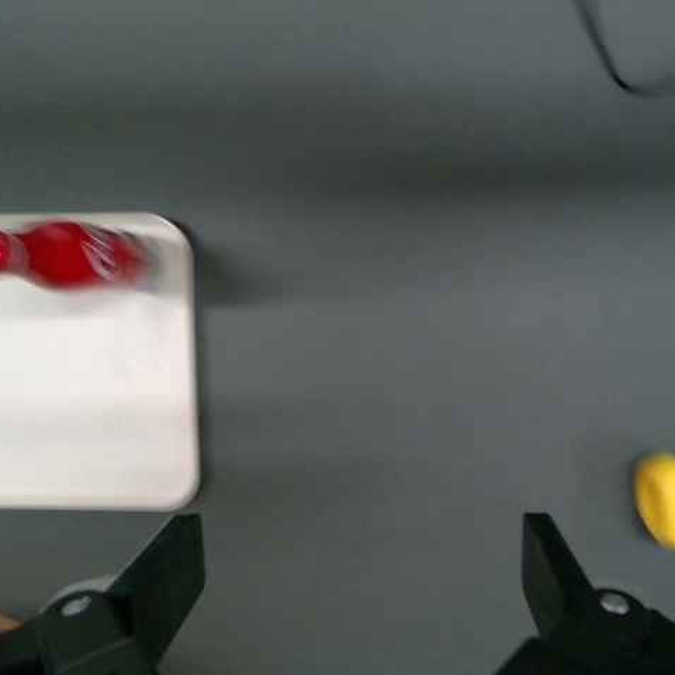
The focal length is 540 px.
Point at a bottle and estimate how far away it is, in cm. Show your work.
Location: (61, 253)
Edge pixels: (47, 222), (47, 286)
Span in pixels = 286 - 222 = 64 px
True span ≈ 4.3 cm
Distance from the camera = focal length · true span / span in pixels = 540 · 4.3 / 64 = 36.3 cm
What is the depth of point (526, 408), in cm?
48.6
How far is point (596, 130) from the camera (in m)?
0.463
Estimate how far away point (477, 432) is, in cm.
48.8
